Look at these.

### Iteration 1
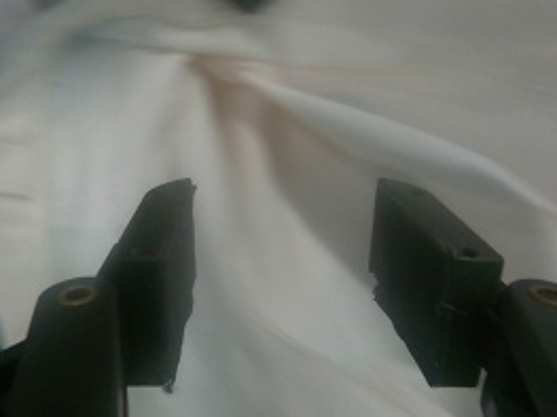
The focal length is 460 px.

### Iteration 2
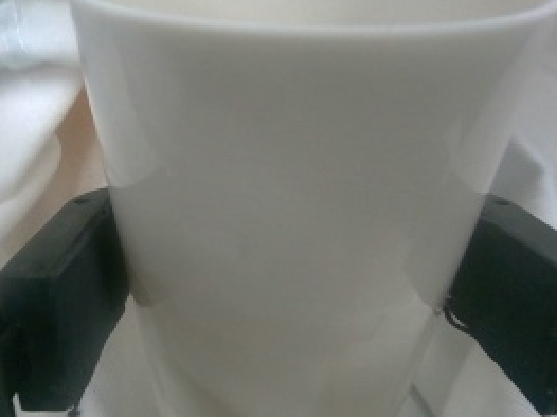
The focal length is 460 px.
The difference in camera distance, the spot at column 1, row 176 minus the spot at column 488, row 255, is 4.0 cm.
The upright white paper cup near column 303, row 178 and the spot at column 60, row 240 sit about 4.2 cm from each other.
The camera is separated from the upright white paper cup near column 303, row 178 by 5.4 cm.
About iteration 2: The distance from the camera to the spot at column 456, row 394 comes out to 14.1 cm.
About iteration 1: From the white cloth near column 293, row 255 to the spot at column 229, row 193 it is 4.5 cm.
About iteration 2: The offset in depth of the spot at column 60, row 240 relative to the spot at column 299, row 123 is 2.1 cm.
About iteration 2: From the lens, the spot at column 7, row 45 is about 12.9 cm away.
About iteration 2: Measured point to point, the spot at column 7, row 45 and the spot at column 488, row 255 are 13.8 cm apart.
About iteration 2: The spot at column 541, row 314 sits 7.6 cm from the camera.
